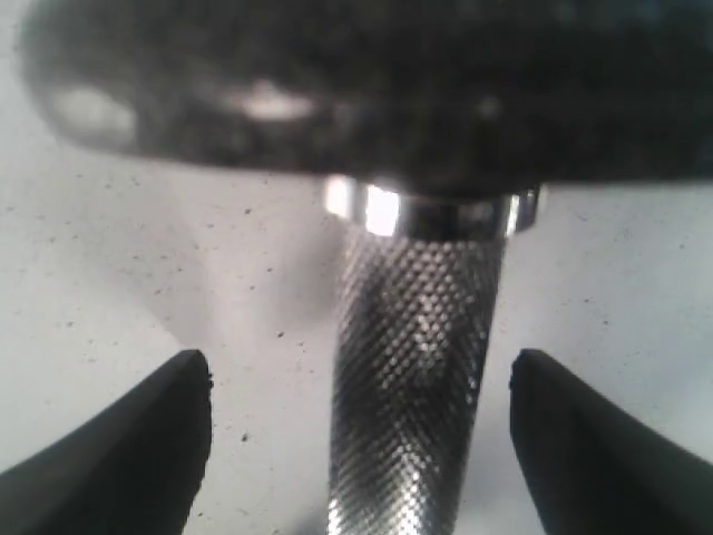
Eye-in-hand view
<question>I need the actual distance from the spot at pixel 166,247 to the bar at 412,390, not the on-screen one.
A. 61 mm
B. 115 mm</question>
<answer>A. 61 mm</answer>
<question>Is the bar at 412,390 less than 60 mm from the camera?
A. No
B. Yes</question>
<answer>A. No</answer>
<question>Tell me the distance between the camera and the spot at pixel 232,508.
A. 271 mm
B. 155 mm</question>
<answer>B. 155 mm</answer>
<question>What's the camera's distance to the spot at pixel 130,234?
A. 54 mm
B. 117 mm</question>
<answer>B. 117 mm</answer>
